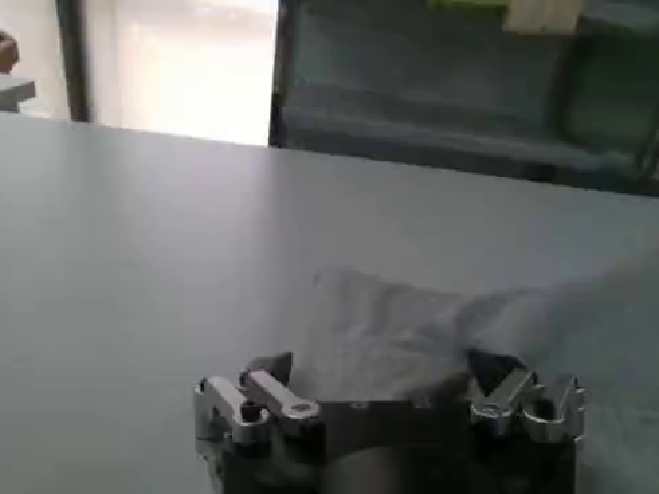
Camera distance of point 3,53, in cm?

Around 119 cm.

What's the depth of point 485,94 in this frame, in cm?

Around 144 cm.

Give me the range from the camera to point 572,101. Answer in cm.

Around 139 cm.

Find the difference in distance from the camera, point 426,36 versus point 313,116. Answer in cm.

Around 28 cm.

Point 656,43 is how far from the camera, in cm?

Around 112 cm.

